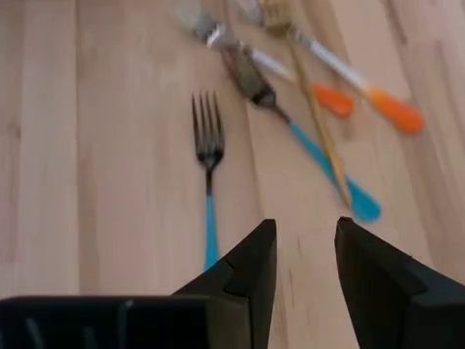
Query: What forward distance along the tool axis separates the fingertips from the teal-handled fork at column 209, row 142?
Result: Around 14.6 cm to go.
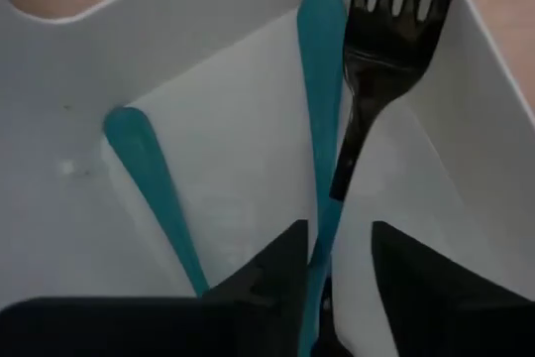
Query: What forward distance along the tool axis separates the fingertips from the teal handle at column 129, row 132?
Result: Around 3.2 cm to go.
